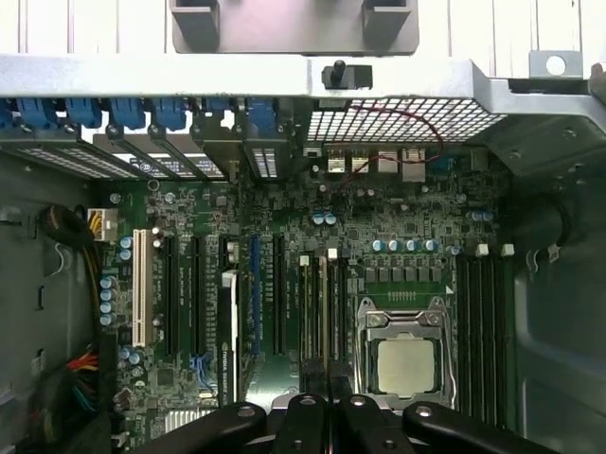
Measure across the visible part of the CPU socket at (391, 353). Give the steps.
Real size ≈ 7.5 cm
Edge pixels: (355, 355), (451, 351)
Apparent size = √((451 − 355)² + (355 − 351)²) = 96 px
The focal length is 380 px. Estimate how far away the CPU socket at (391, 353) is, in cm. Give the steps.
Distance from the camera = focal length × real size ÷ apparent size = 380 × 7.5 ÷ 96 = 29.7 cm
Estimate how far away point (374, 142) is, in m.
0.261
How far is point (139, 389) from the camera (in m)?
0.282
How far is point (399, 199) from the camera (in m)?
0.293
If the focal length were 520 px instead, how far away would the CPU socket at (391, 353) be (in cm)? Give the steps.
Distance from the camera = focal length × real size ÷ apparent size = 520 × 7.5 ÷ 96 = 40.6 cm
